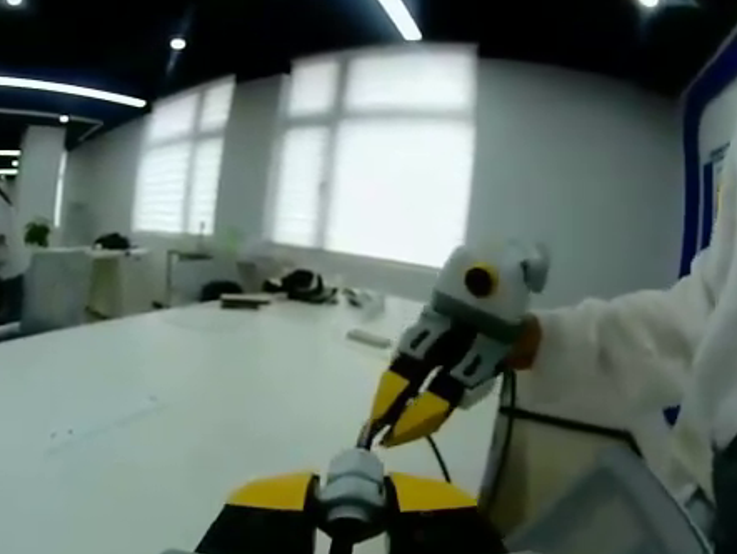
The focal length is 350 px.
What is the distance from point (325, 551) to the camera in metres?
0.311

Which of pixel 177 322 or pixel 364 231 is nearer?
pixel 177 322

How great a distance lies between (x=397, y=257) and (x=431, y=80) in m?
1.418

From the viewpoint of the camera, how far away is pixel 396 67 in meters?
2.475

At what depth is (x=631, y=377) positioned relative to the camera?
268 mm

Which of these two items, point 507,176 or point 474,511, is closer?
point 474,511

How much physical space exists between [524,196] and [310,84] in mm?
1991

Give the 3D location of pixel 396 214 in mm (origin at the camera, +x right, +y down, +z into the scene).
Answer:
(205, -466, 2588)

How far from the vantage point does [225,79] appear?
3.076 meters

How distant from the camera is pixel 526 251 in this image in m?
0.266

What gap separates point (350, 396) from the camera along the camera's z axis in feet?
2.452

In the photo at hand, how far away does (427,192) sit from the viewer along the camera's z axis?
2.484 m

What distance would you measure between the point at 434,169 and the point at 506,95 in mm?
803

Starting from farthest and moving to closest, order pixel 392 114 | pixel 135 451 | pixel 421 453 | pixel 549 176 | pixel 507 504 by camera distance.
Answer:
pixel 392 114
pixel 549 176
pixel 507 504
pixel 421 453
pixel 135 451

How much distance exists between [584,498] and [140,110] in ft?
17.281

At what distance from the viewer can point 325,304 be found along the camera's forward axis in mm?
1694

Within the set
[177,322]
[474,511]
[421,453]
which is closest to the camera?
[474,511]

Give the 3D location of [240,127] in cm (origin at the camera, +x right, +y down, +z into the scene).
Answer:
(-119.6, -146.8, 303.1)

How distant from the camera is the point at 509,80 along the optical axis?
85.13 inches

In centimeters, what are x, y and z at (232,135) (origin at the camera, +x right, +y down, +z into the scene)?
(-129.3, -140.7, 307.0)

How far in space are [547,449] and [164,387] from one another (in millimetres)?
2257

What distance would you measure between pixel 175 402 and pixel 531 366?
62.2cm
